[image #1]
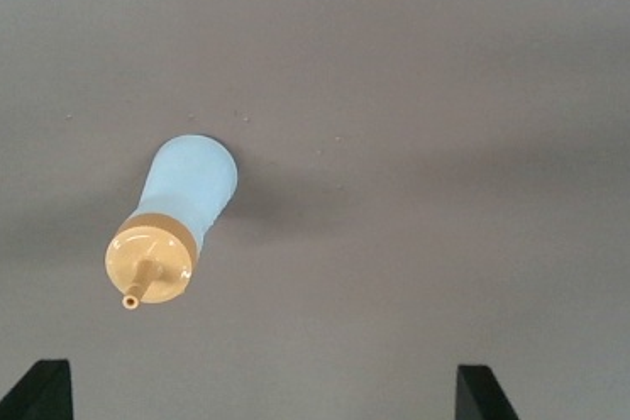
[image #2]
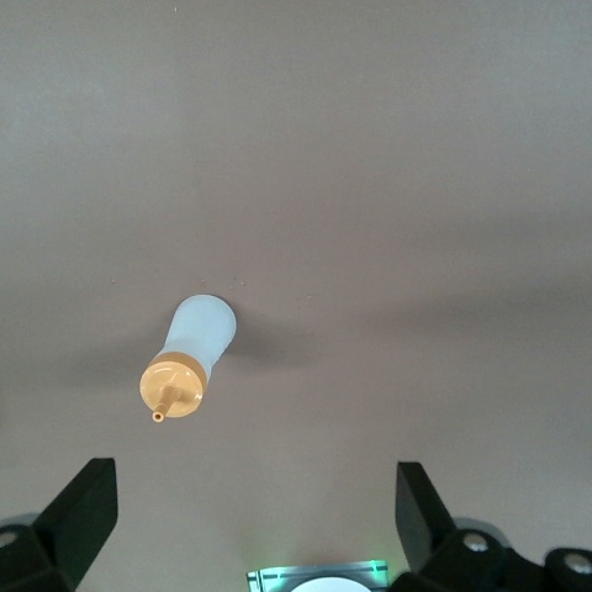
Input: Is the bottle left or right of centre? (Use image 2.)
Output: Left.
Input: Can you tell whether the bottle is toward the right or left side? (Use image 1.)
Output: Left.
